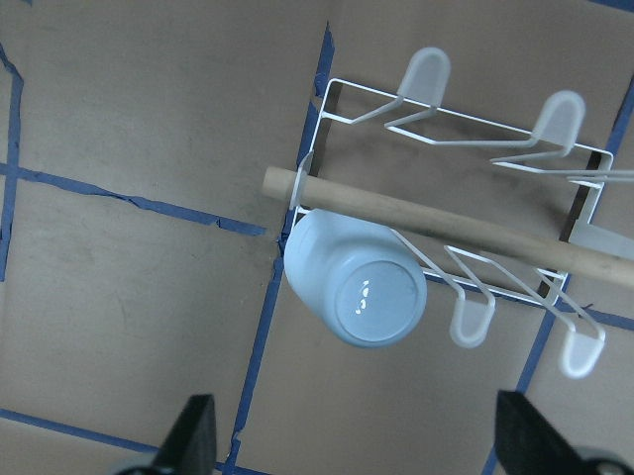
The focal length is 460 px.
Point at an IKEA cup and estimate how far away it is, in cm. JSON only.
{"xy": [351, 269], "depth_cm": 22.9}
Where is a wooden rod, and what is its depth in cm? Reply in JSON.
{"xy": [538, 251], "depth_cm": 20.7}
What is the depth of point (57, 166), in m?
0.384
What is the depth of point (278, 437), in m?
0.435
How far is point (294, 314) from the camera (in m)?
0.405
